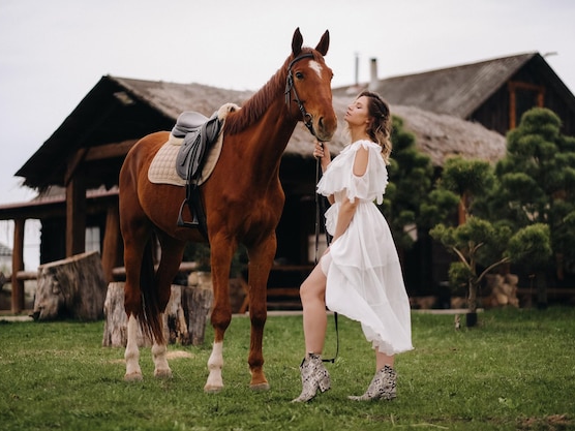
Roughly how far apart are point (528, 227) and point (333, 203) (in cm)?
670

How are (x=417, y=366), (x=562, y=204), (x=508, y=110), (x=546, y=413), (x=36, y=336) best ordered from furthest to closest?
(x=508, y=110), (x=562, y=204), (x=36, y=336), (x=417, y=366), (x=546, y=413)

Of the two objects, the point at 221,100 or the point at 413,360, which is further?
the point at 221,100

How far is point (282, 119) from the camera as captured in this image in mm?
5816

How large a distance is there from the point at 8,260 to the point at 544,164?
79.1 ft

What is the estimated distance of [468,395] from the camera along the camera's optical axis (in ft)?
19.1

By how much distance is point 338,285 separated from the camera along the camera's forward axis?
5301 millimetres

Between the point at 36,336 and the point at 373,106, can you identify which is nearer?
the point at 373,106

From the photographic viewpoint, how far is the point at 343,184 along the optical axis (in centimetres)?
546

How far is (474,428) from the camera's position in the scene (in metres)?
4.67

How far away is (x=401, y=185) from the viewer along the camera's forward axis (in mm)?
13955

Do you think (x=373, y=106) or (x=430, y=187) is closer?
(x=373, y=106)

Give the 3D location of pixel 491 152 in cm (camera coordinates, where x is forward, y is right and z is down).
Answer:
(1854, 436, -135)

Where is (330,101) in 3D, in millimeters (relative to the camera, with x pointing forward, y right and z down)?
(5395, 267, -708)

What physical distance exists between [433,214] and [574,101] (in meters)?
10.9

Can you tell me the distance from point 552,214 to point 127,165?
887 centimetres

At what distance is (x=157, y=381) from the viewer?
20.9 ft

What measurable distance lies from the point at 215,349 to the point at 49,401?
45.3 inches

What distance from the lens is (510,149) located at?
14002 millimetres

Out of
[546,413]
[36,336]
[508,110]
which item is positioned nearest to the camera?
[546,413]

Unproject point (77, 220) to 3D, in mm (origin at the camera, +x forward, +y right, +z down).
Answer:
(14673, -3576, 88)

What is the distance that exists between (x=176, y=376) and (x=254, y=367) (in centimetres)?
101

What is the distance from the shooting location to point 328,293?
5.27 m
